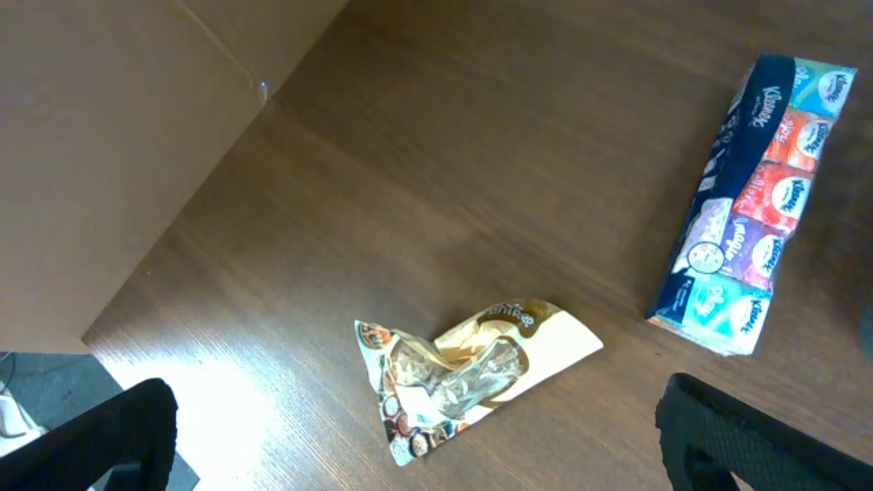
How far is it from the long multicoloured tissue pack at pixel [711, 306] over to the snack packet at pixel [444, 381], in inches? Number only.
9.0

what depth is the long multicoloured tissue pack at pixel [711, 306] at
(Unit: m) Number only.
0.351

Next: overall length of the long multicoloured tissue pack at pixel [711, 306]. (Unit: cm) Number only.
26.8

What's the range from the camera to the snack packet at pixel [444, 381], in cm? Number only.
39.2

